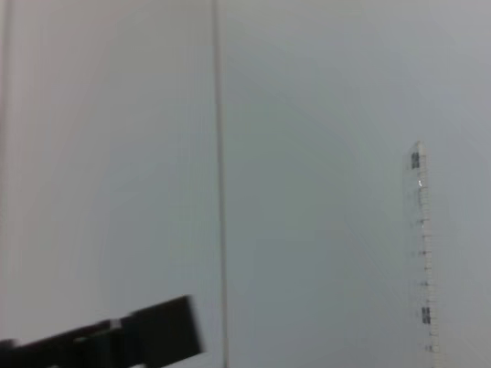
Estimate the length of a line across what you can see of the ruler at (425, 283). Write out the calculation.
True size: about 1.9 cm
Endpoints: (409, 285), (434, 283)
Apparent size = sqrt((434 - 409)^2 + (285 - 283)^2) = 25 px
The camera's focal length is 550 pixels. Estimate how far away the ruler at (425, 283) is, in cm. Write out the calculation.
Distance = focal length * true size / apparent size = 550 * 1.9 / 25 = 41.8 cm
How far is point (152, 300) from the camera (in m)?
0.583
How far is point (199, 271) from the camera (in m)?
0.550
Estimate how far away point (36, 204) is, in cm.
71.5
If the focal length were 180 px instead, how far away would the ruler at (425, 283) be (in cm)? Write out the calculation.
Distance = focal length * true size / apparent size = 180 * 1.9 / 25 = 13.7 cm
